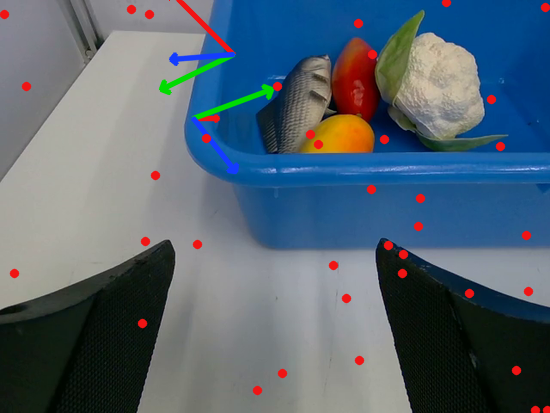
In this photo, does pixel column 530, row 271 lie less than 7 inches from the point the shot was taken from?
nope
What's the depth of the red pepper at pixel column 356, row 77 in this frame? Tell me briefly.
It's about 13.3 inches away.
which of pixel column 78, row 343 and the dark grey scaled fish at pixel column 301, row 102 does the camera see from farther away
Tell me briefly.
Looks like the dark grey scaled fish at pixel column 301, row 102.
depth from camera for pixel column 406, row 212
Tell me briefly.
Approximately 8.4 inches.
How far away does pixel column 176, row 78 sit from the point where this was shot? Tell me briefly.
Pixel column 176, row 78 sits about 16.6 inches away.
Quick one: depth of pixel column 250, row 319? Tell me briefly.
That's 8.9 inches.
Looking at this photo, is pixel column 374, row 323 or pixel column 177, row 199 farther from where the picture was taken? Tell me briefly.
Pixel column 177, row 199 is further.
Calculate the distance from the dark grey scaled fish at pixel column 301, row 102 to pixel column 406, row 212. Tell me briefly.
Looks like 6.7 inches.
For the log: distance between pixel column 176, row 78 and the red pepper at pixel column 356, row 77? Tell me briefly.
Looks like 8.9 inches.
